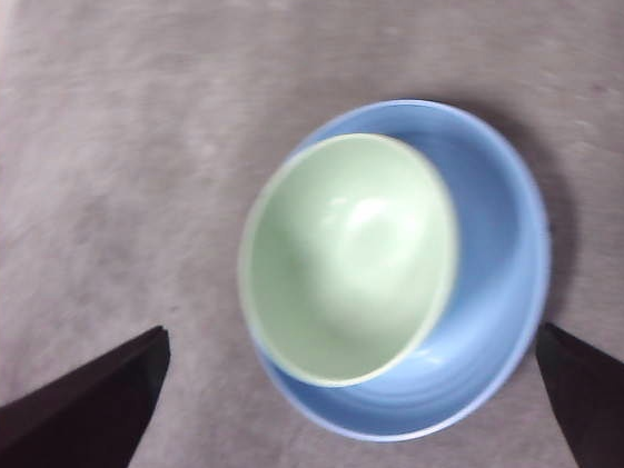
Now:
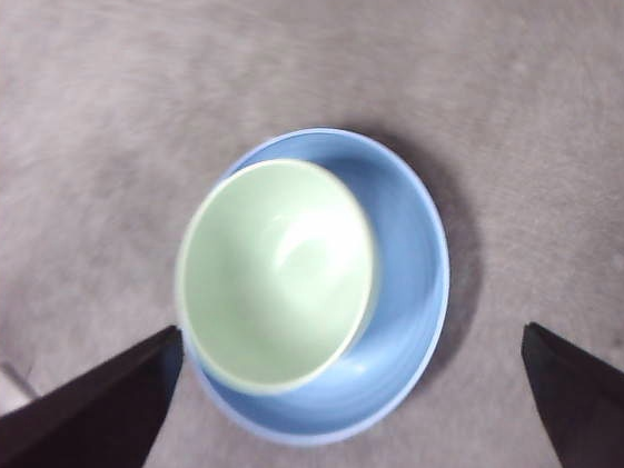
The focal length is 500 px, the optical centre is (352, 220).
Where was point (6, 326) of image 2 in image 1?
[11, 384]
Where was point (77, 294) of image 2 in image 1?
[68, 335]
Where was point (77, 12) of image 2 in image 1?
[49, 97]
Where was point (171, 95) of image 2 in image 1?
[130, 139]
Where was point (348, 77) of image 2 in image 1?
[268, 79]
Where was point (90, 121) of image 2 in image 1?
[67, 182]
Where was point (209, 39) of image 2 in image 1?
[155, 84]
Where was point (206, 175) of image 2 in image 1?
[165, 196]
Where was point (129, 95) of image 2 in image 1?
[96, 150]
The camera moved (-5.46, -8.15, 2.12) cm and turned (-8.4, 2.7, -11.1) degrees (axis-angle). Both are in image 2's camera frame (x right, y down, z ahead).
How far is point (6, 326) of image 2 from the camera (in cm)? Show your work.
Match in image 1: (11, 384)
Lens distortion: small
Without the rotation = (11, 384) rotated by (8.4, -2.7, 11.1) degrees = (-33, 240)
Shift in y = 240 - 326 = -86 px
Pixels from centre = 240 - 220 = 20 px
Depth = (focal length · move down - pixels from centre · move ahead) / shift = (500 · (-8.15) - 20 · 2.12) / (-86) = (-4075 - 42.4) / (-86) = -4117.4 / (-86) = 47.9 cm
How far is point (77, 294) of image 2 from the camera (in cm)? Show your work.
Match in image 1: (68, 335)
Lens distortion: small
Without the rotation = (68, 335) rotated by (8.4, -2.7, 11.1) degrees = (30, 203)
Shift in y = 203 - 294 = -91 px
Pixels from centre = 203 - 220 = -17 px
Depth = (focal length · move down - pixels from centre · move ahead) / shift = (500 · (-8.15) - (-17) · 2.12) / (-91) = (-4075 - (-36.04)) / (-91) = -4038.96 / (-91) = 44.4 cm
